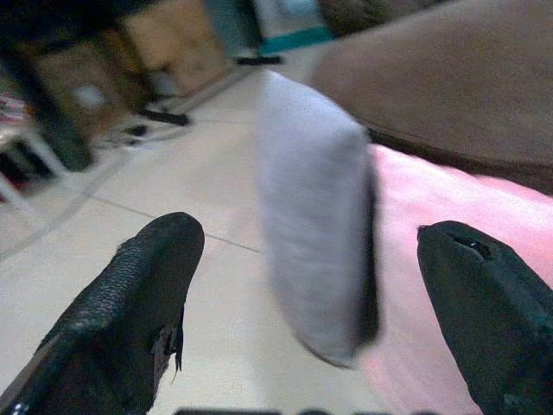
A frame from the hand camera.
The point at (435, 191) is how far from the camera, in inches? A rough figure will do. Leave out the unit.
12

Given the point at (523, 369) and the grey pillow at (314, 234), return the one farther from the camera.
grey pillow at (314, 234)

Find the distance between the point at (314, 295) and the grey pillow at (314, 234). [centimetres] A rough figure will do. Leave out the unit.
10

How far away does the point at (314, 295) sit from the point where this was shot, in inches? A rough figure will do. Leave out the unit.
18

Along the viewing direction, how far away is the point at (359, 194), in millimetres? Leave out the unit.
380

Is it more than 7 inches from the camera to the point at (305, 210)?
yes

